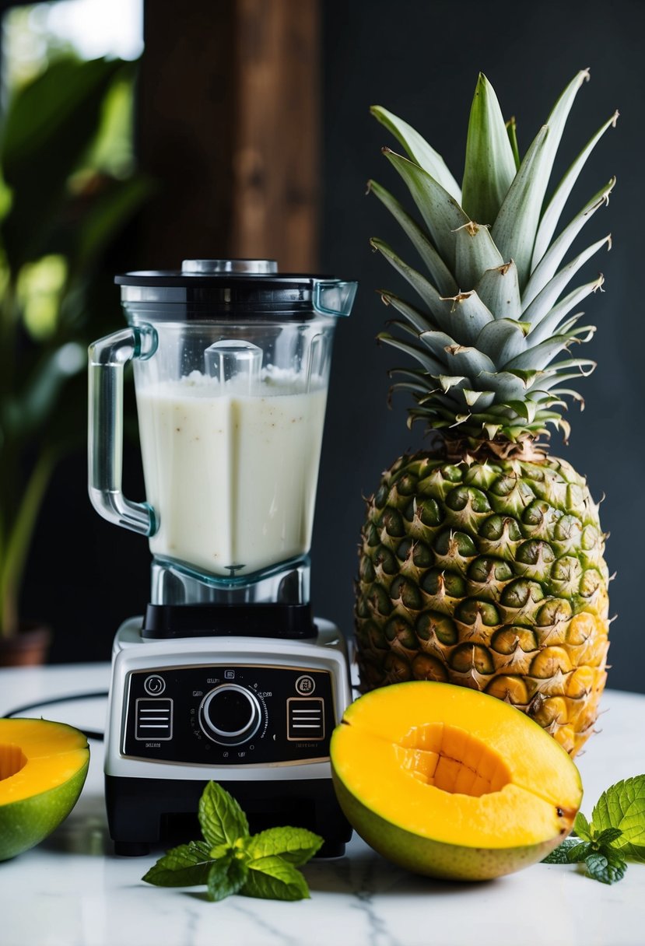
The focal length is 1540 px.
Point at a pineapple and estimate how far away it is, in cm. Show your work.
Position in the image: (487, 425)
Edges: (482, 75), (496, 695)
Size in pixels = sqrt((496 - 482)^2 + (695 - 75)^2) = 620 px
Physical size: about 39.2 cm
Distance = focal length * physical size / size in pixels = 1540 * 39.2 / 620 = 97.4 cm
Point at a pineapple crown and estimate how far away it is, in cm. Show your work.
Position in the image: (490, 276)
Edges: (487, 80), (490, 446)
Size in pixels = sqrt((490 - 487)^2 + (446 - 80)^2) = 366 px
Physical size: about 23.2 cm
Distance = focal length * physical size / size in pixels = 1540 * 23.2 / 366 = 97.6 cm
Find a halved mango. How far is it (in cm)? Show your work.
Position in the image: (451, 780)
Edges: (332, 741), (573, 820)
Size in pixels = sqrt((573 - 332)^2 + (820 - 741)^2) = 254 px
Physical size: about 13.9 cm
Distance = focal length * physical size / size in pixels = 1540 * 13.9 / 254 = 84.3 cm
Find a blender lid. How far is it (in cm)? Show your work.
Position in the image: (240, 288)
Edges: (114, 280), (355, 293)
Size in pixels = sqrt((355 - 114)^2 + (293 - 280)^2) = 241 px
Physical size: about 14.7 cm
Distance = focal length * physical size / size in pixels = 1540 * 14.7 / 241 = 93.9 cm
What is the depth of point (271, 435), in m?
0.970
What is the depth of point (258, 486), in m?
0.979
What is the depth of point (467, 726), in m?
0.879
